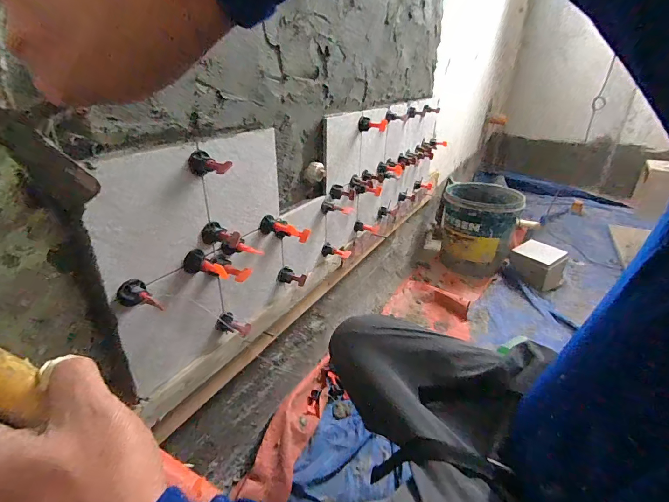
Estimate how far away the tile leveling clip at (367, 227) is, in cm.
90.7
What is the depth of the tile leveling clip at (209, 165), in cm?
43.3
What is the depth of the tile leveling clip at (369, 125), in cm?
78.2
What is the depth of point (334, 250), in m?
0.767
